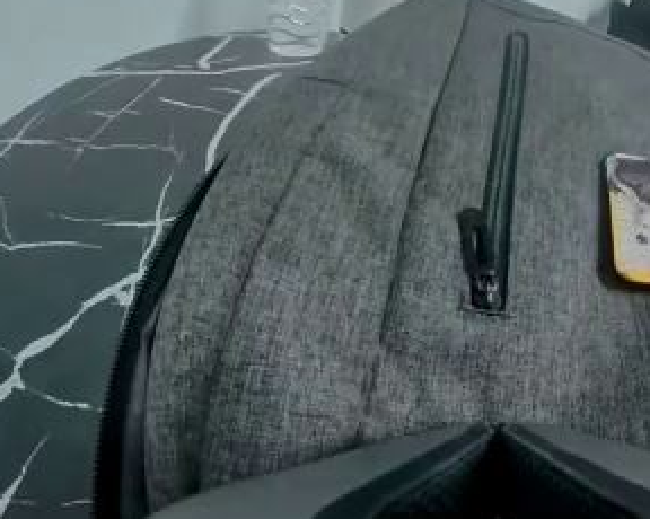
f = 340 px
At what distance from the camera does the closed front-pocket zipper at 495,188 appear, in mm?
121 millimetres.

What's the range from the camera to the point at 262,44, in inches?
14.3 inches.

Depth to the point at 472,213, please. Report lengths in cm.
11.9 centimetres.

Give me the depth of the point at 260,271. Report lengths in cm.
10.8 centimetres.

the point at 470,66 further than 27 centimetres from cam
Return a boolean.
False

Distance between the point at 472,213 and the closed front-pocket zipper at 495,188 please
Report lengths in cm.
1.6 centimetres.

